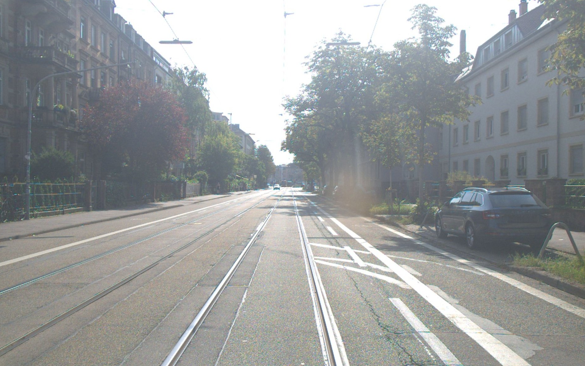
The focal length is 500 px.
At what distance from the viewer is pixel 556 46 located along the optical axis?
7.76 meters

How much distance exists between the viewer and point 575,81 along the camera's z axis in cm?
894

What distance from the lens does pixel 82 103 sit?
40131 millimetres

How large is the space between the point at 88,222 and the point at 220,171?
2234 inches

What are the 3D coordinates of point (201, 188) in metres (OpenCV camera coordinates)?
(-11.04, 0.65, 60.69)

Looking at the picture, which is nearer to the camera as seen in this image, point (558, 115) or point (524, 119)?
point (558, 115)

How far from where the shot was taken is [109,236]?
1512 centimetres

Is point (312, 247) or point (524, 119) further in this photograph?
point (524, 119)

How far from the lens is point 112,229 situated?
699 inches

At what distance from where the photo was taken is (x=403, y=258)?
10686mm

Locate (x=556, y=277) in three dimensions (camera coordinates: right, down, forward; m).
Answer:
(4.31, 1.47, 8.15)

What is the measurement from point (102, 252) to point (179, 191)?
3583 centimetres

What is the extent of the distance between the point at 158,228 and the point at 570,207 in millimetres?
14106

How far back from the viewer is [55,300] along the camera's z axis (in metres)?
6.71

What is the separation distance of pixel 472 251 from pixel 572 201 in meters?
7.82

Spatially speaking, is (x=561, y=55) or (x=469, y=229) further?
(x=469, y=229)

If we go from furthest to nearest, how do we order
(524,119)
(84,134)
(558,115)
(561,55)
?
(84,134) → (524,119) → (558,115) → (561,55)

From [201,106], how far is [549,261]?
47.0 metres

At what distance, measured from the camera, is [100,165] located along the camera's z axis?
43869mm

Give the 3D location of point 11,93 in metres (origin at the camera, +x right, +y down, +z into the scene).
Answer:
(-16.70, -5.10, 29.90)

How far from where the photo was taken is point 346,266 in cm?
960

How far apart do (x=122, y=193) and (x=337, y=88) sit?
19.0 meters

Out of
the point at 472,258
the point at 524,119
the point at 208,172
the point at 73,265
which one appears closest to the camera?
the point at 73,265
